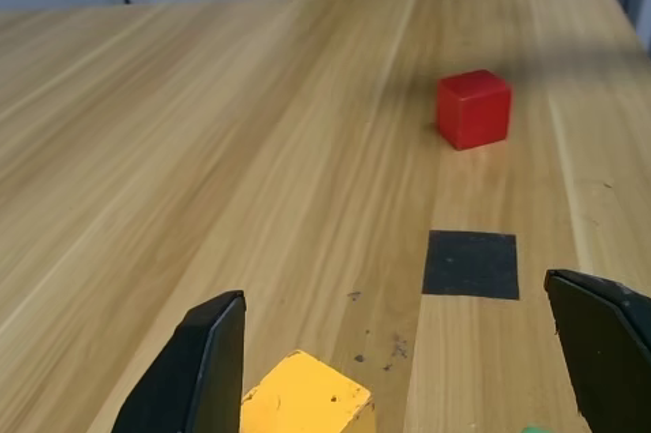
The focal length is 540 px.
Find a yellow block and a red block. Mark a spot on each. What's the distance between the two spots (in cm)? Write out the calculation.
Yellow block: at (308, 421), depth ≈ 18.5 cm
Red block: at (474, 101), depth ≈ 36.5 cm
Offset across the image ≈ 19.9 cm
Depth offset = 36.5 - 18.5 = 18.0 cm
Distance = sqrt(offset across the image^2 + depth offset^2) = sqrt(19.9^2 + 18.0^2) = 26.8 cm
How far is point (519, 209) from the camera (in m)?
0.327
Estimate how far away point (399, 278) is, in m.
0.292
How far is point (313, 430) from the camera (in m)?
0.182
